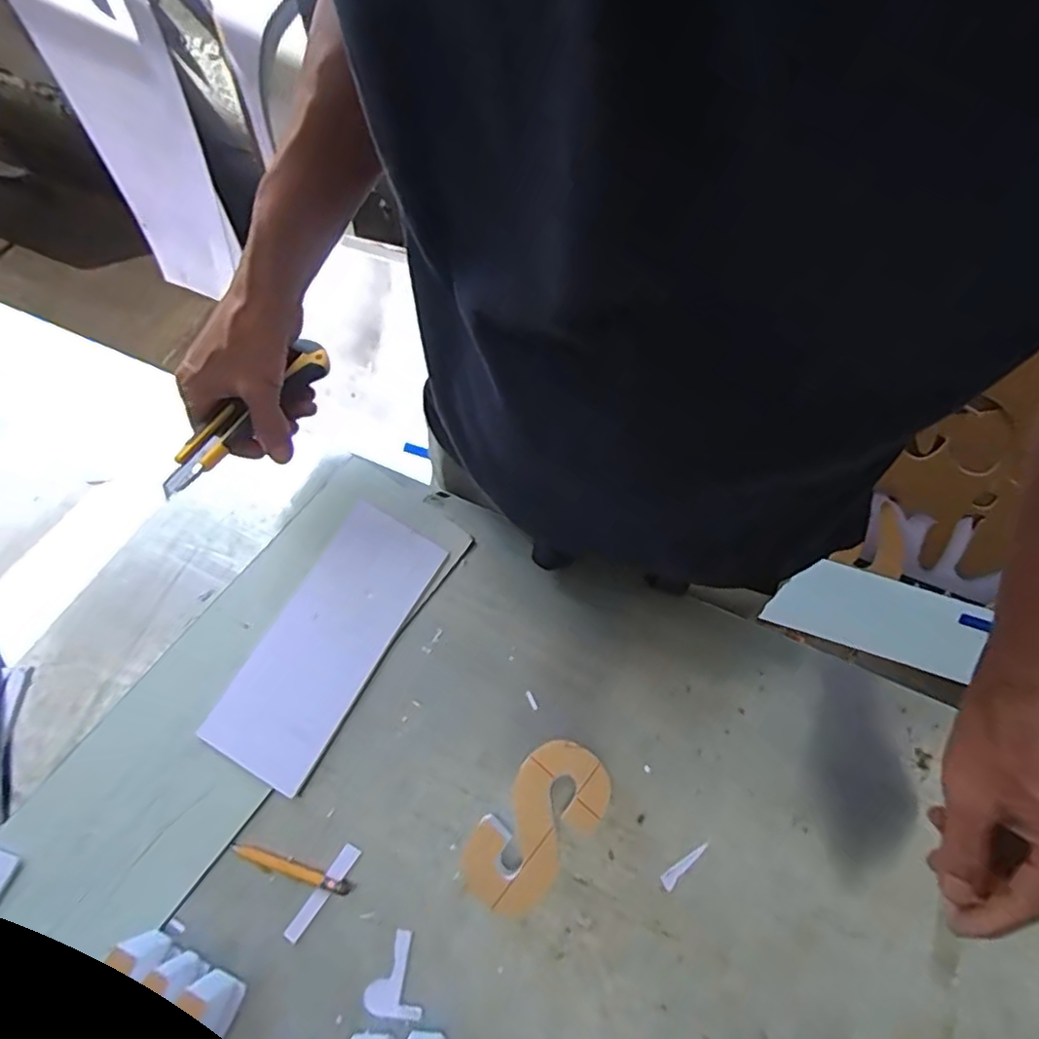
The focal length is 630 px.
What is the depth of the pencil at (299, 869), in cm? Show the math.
Opposite edges: (231, 847), (351, 890)
Physical size parallel to the image plane ≈ 8.9 cm
Apparent size = √((351 − 231)² + (890 − 847)²) = 127 px
Distance = focal length × physical size ÷ apparent size = 630 × 8.9 ÷ 127 = 44.1 cm
